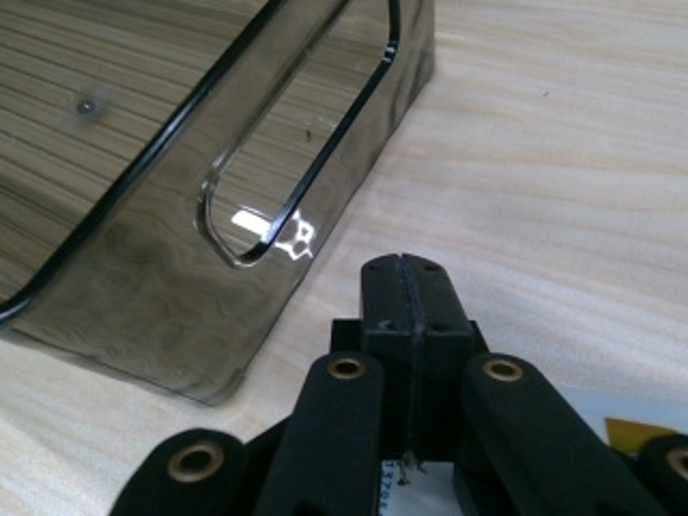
Query: From where the camera sits, does pixel 555,379 lie nearer than pixel 224,151?
Result: No
Query: distance from camera to pixel 93,454, in centimetres? Just the number.
Result: 13.5
Query: I need the actual distance from pixel 224,151 to pixel 93,454, not the on-screen one. Use centimetres. Just the number.
Result: 10.2
Query: Pixel 93,394 and pixel 134,72: which of them is farther from the lens?
Result: pixel 134,72
Query: What is the distance between the camera and pixel 106,121, in centimetres? Just the number.
Result: 19.7
Query: What's the depth to pixel 138,48, in centimetres? Just the number.
Result: 21.5
